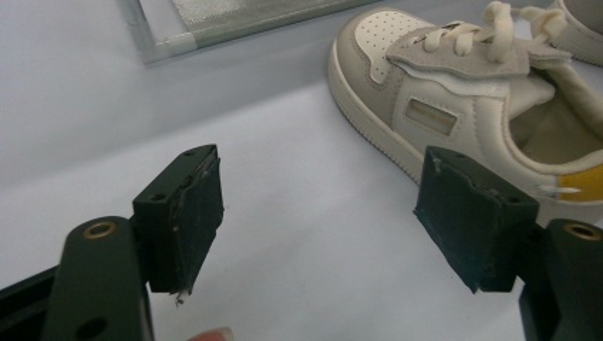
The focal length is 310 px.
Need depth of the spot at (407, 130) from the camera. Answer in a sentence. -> Seen from the camera, the spot at (407, 130) lies at a depth of 15.8cm.
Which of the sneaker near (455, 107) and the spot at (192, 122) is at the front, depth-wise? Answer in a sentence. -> Looking at the sneaker near (455, 107) and the spot at (192, 122), the camera sits closer to the sneaker near (455, 107).
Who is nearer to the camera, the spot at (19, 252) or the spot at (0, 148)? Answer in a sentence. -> In this photo, of the spot at (19, 252) and the spot at (0, 148), the one closer to the camera is the spot at (19, 252).
